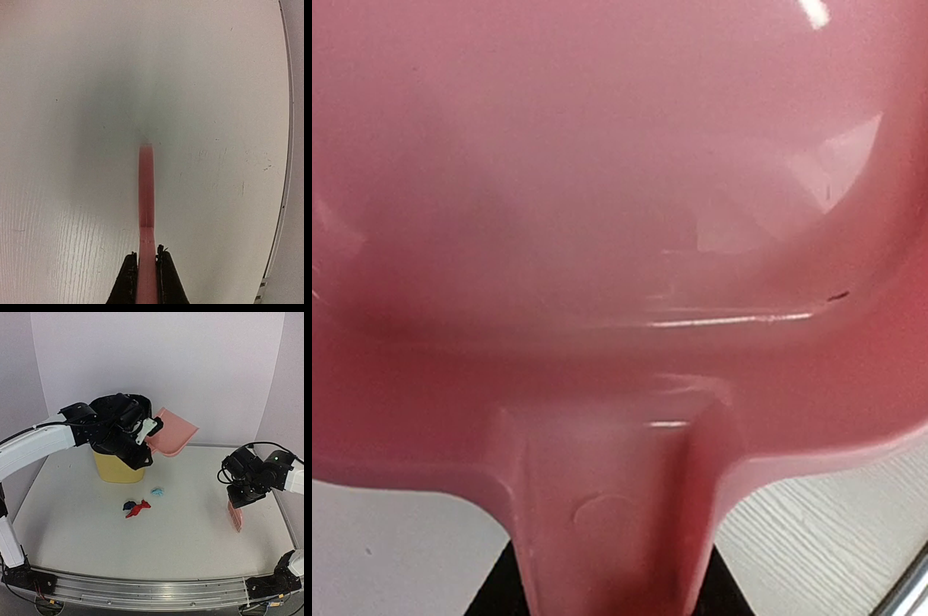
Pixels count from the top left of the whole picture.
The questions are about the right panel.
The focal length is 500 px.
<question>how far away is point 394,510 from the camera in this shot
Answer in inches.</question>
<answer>13.4in</answer>
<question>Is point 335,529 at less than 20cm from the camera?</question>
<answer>No</answer>
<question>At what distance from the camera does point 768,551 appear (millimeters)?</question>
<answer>337mm</answer>
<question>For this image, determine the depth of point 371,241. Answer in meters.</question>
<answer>0.062m</answer>
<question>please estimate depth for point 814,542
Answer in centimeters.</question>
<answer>33.8cm</answer>
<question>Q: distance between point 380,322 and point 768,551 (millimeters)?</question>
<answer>359mm</answer>
